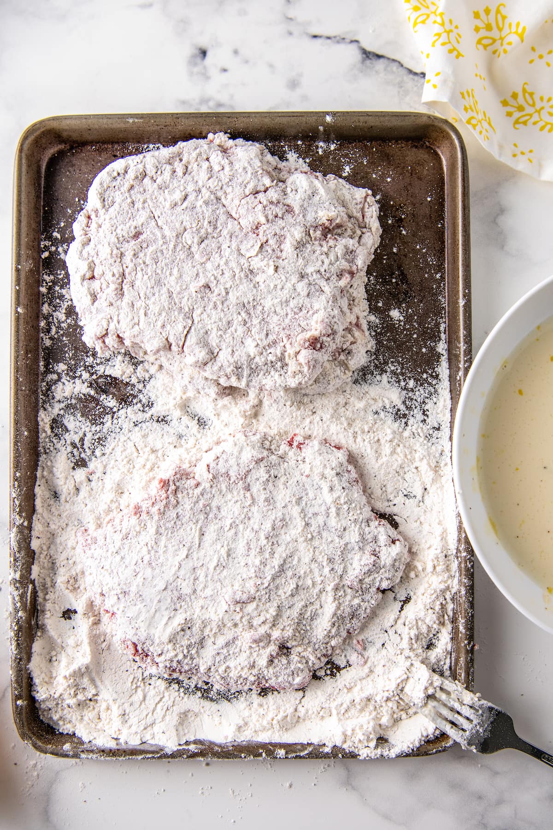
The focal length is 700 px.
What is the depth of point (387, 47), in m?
0.40
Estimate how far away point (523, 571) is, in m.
0.35
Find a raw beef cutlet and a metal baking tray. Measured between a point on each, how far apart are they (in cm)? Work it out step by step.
Raw beef cutlet: pixel (244, 565), depth ≈ 36.1 cm
Metal baking tray: pixel (393, 271), depth ≈ 38.6 cm
Gap in the image plane ≈ 17.7 cm
Depth gap = 38.6 − 36.1 = 2.5 cm
Straight-line distance = √(gap in the image plane² + depth gap²) = √(17.7² + 2.5²) = 17.9 cm
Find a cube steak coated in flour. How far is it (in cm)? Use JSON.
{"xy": [226, 265], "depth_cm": 36.2}
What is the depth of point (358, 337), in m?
0.37
